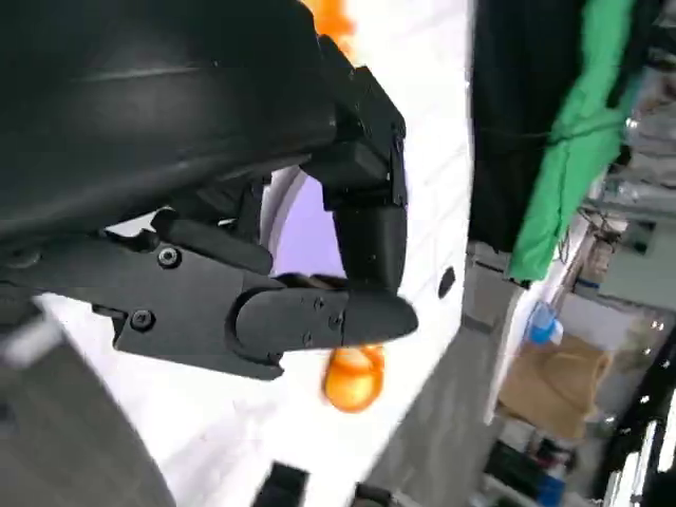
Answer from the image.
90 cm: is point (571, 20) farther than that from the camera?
No.
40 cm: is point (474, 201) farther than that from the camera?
Yes.
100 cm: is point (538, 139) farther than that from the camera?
No.
